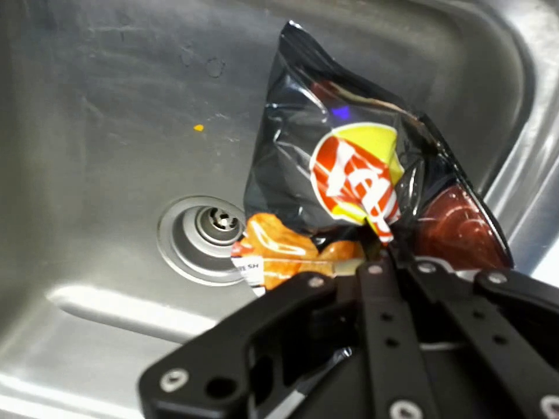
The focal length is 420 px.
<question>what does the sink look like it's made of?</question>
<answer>stainless steel</answer>
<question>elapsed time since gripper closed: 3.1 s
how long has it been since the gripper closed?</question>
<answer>3.1 seconds</answer>
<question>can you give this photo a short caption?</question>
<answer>a black robot gripper reaches for a shiny snack bag in a metal sink.</answer>
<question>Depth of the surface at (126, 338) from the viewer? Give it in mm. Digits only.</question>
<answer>499</answer>
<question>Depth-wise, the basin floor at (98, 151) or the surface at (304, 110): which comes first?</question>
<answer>surface at (304, 110)</answer>
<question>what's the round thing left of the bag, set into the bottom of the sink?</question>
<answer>a sink drain</answer>
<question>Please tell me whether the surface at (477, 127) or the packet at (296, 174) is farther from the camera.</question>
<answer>surface at (477, 127)</answer>
